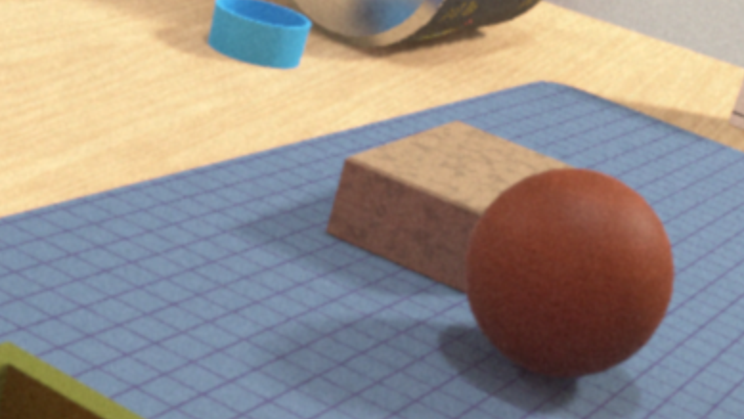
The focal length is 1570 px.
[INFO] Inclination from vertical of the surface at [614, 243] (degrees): 40
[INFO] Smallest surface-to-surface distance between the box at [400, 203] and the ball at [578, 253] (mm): 11
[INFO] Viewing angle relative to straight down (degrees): 71
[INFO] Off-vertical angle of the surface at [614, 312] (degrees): 2
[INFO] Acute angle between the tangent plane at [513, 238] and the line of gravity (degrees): 25
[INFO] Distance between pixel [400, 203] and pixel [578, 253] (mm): 67
